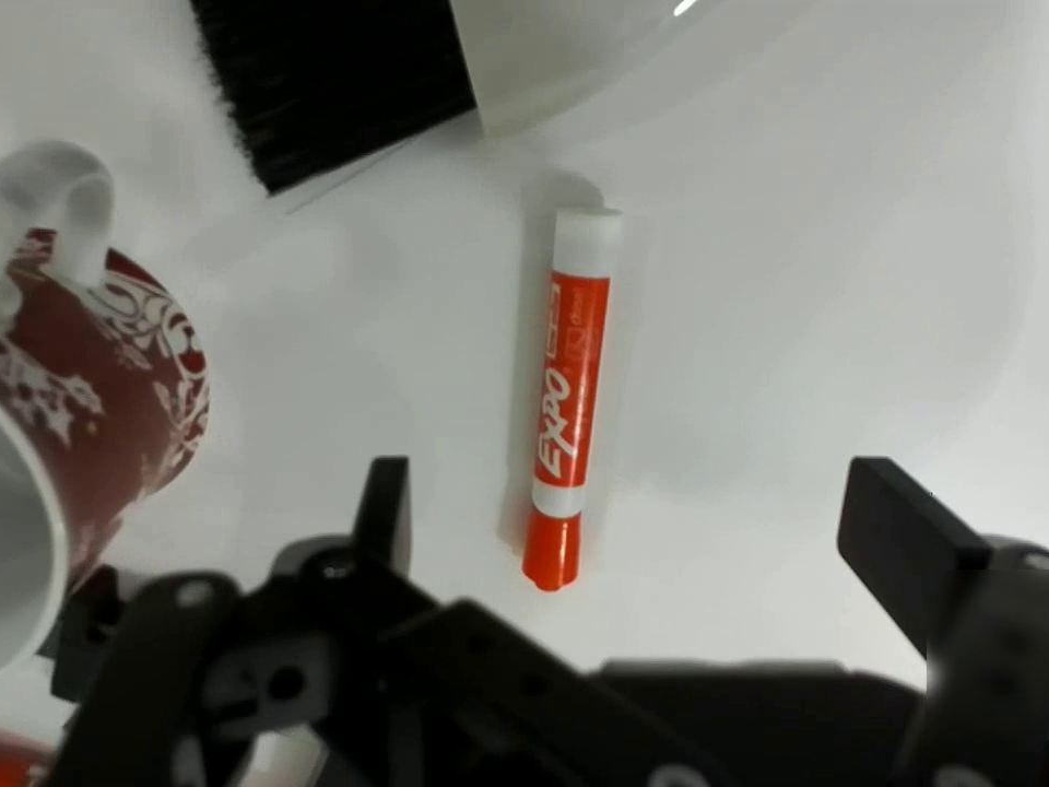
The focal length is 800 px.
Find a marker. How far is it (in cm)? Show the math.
Pixel: (575, 384)
Endpoints: (541, 397), (594, 402)
Span in pixels = sqrt((594 - 541)^2 + (402 - 397)^2) = 53 px
Physical span ≈ 1.6 cm
Depth = focal length * physical span / span in pixels = 800 * 1.6 / 53 = 24.2 cm
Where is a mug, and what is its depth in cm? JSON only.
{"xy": [107, 406], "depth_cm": 18.7}
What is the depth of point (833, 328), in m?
0.24
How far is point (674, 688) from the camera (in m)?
0.09
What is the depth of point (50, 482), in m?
0.16
